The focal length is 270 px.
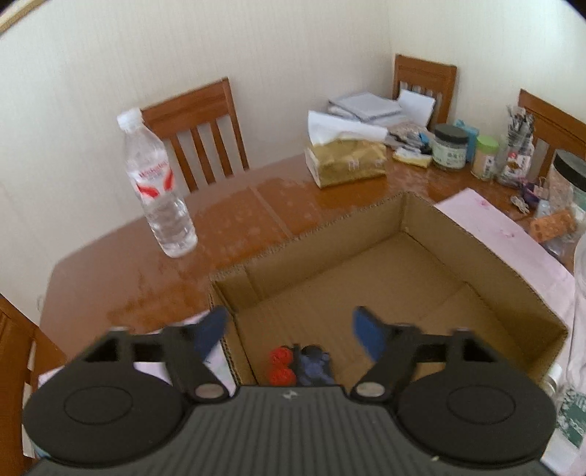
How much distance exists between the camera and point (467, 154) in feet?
1.453

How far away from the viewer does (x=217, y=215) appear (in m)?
0.447

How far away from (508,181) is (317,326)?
458 millimetres

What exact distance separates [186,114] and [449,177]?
0.914 metres

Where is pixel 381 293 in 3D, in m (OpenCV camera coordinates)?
(0.097, 0.051, 0.277)

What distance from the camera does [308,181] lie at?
48.3cm

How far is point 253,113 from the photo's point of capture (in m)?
1.073

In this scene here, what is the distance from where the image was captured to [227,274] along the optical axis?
0.832 feet

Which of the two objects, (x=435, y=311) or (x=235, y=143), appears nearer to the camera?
(x=435, y=311)

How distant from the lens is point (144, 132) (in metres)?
0.283

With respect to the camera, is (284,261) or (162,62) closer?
(284,261)

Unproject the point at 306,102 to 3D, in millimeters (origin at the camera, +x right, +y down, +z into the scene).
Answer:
(73, -671, 1147)

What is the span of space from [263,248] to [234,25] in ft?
3.260

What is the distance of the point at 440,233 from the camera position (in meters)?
0.269

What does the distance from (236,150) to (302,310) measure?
0.968 metres

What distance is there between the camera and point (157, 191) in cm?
31.4

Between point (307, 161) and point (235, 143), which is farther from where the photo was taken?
point (235, 143)

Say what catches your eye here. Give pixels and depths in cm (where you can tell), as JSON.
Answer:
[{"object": "tissue pack", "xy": [348, 161], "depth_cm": 43.1}, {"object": "open cardboard box", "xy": [476, 253], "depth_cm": 22.7}, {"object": "water bottle", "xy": [158, 187]}]
